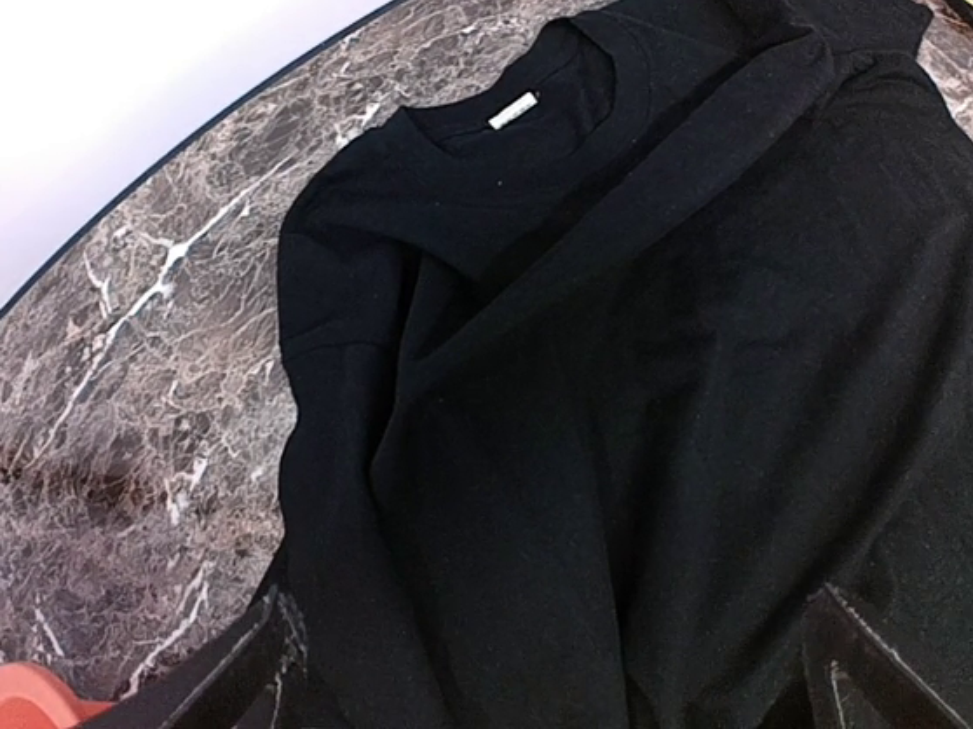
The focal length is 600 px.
sideways alignment to the clothing = Right by 53 millimetres.
the clothing approach depth from the gripper tips = 194 millimetres.
